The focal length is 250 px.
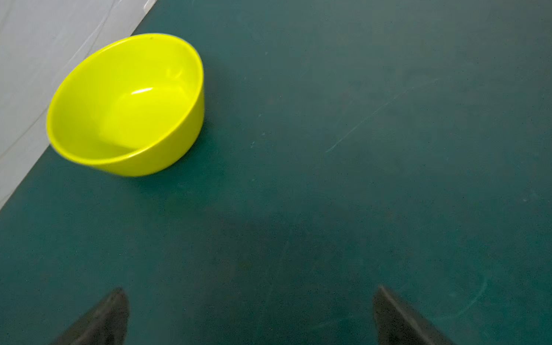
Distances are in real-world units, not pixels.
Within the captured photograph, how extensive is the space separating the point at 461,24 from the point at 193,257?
0.297 meters

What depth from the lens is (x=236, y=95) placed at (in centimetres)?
22.3

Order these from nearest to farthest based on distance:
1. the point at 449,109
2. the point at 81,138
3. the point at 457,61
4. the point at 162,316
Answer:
the point at 162,316
the point at 81,138
the point at 449,109
the point at 457,61

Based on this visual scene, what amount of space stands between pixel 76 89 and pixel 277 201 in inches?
6.90

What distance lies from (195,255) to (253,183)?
2.40 inches

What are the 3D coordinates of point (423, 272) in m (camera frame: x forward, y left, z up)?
(0.153, -0.082, -0.053)

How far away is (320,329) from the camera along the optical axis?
14.2 centimetres

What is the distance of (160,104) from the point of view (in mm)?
211

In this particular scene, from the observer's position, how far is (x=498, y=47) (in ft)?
0.746

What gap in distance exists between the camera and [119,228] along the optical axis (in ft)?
0.560

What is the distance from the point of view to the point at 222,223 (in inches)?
6.71

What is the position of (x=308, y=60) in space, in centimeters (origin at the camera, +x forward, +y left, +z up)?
(23.7, -2.9, 9.9)

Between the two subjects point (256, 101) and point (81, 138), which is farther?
point (256, 101)

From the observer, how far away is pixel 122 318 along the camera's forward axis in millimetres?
90

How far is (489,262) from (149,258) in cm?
20.4

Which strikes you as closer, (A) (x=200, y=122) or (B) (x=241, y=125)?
(A) (x=200, y=122)

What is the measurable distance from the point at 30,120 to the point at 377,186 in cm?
31.4

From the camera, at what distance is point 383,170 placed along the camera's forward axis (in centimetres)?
18.3

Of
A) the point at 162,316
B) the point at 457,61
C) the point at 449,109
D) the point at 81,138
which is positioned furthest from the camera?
the point at 457,61

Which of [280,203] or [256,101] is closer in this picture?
[280,203]

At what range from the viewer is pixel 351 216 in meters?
0.169

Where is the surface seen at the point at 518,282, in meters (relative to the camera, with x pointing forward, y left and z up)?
(0.150, -0.128, -0.054)

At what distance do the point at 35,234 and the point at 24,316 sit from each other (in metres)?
0.053
